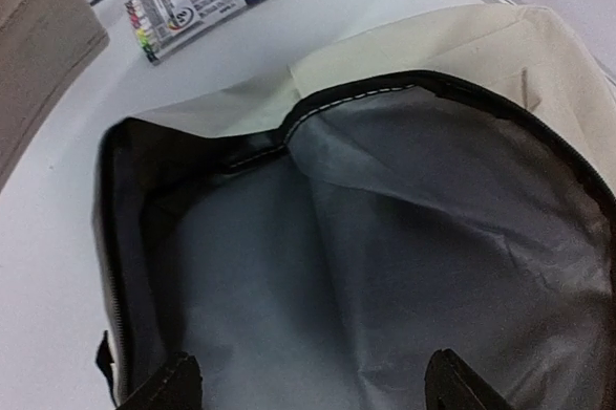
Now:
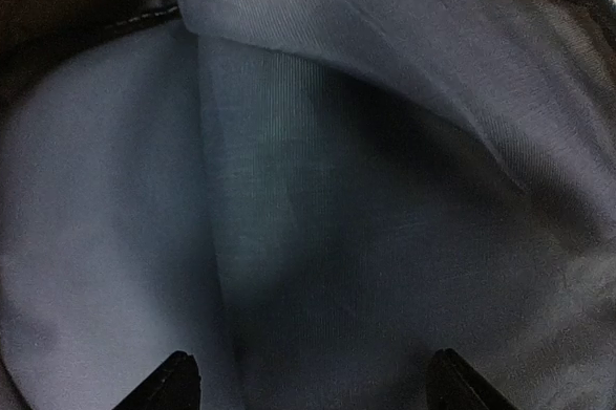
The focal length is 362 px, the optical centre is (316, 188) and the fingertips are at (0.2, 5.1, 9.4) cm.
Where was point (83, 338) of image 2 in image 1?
[254, 352]
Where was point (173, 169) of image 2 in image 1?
[303, 247]
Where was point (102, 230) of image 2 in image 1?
[260, 287]
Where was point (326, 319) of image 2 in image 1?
[399, 321]
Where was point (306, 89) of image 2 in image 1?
[369, 203]
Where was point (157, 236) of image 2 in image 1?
[300, 288]
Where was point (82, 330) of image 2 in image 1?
[253, 347]
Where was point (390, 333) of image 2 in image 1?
[437, 323]
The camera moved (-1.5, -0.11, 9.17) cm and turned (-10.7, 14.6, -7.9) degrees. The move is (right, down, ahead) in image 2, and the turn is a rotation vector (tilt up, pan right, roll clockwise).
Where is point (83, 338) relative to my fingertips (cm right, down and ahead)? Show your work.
Match in image 1: (254, 352)
Lens distortion: too large to triangulate
Depth by eye ≈ 10.1 cm
Right of the camera ≈ -8.2 cm
Down from the camera ≈ 5.2 cm
Offset = (right, down, depth) − fingertips = (-8.2, 5.2, 10.1) − (0.2, 5.1, 9.4) = (-8.4, 0.1, 0.7) cm
If I closed now, would that point be between the fingertips? no
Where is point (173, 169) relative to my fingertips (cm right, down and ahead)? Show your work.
Match in image 1: (303, 247)
Lens distortion: too large to triangulate
Depth by eye ≈ 11.2 cm
Right of the camera ≈ -4.7 cm
Down from the camera ≈ -0.6 cm
Offset = (right, down, depth) − fingertips = (-4.7, -0.6, 11.2) − (0.2, 5.1, 9.4) = (-4.9, -5.7, 1.8) cm
If I closed now, would that point be between the fingertips? no
